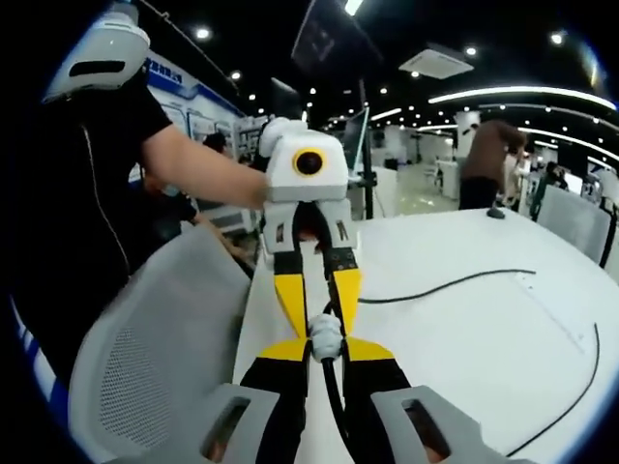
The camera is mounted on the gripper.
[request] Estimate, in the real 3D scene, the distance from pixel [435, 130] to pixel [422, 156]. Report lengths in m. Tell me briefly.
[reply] The vector from pixel [435, 130] to pixel [422, 156] has a length of 0.880 m.
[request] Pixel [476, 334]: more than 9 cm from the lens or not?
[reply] yes
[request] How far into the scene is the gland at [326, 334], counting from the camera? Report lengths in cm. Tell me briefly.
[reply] The gland at [326, 334] sits 11.3 cm from the camera.
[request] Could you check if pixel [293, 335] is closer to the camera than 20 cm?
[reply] no
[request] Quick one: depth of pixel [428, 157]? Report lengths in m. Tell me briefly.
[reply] Along the camera's viewing axis, pixel [428, 157] is 4.537 m out.
